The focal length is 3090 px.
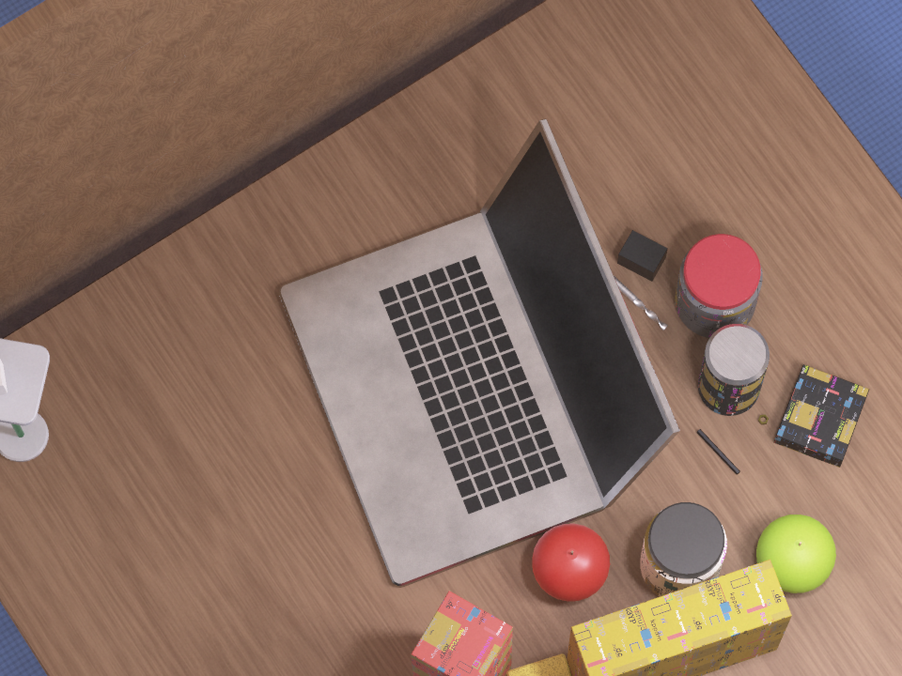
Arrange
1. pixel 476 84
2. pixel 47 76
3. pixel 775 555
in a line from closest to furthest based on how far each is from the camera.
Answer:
pixel 47 76, pixel 775 555, pixel 476 84

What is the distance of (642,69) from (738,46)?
110 mm

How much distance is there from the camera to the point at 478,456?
3243mm

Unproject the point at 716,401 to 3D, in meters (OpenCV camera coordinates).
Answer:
(0.277, 0.066, 3.227)

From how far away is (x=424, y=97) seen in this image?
338.0cm

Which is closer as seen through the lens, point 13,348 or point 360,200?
point 13,348

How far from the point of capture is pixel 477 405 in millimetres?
3260

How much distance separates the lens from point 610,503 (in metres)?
3.22

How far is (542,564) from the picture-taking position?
3158 mm

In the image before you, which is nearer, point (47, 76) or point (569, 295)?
point (47, 76)

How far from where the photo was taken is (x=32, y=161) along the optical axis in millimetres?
3041

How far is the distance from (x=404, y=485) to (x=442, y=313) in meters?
0.19

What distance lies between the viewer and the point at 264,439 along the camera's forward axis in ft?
10.71

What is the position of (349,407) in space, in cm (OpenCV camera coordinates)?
(-10.7, 7.3, 326.2)

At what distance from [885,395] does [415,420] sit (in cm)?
49.8

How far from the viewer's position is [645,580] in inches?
126.14

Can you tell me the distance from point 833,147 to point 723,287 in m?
0.26
